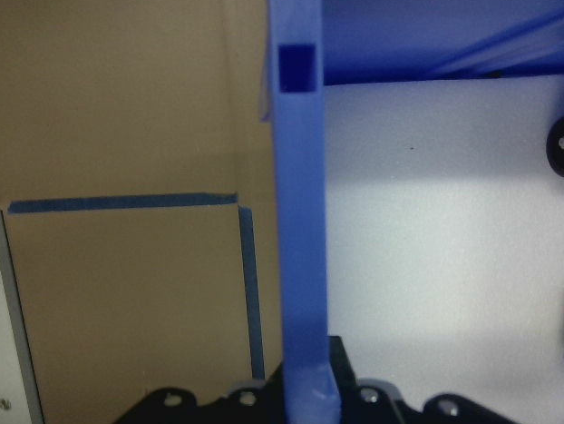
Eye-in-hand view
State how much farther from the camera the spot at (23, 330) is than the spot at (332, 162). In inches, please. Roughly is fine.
2
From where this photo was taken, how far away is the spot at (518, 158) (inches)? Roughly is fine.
12
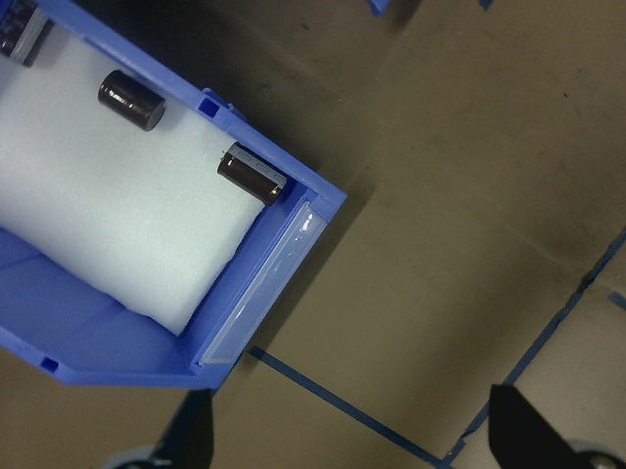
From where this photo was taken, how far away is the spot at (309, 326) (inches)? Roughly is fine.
17
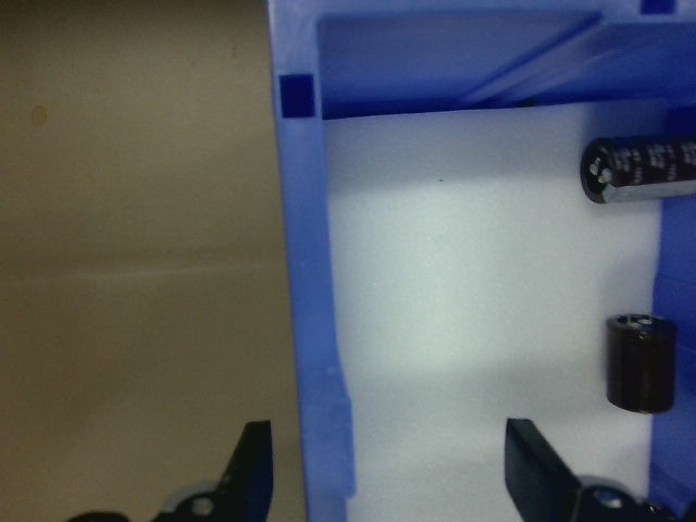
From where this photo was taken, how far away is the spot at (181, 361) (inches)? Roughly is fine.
11
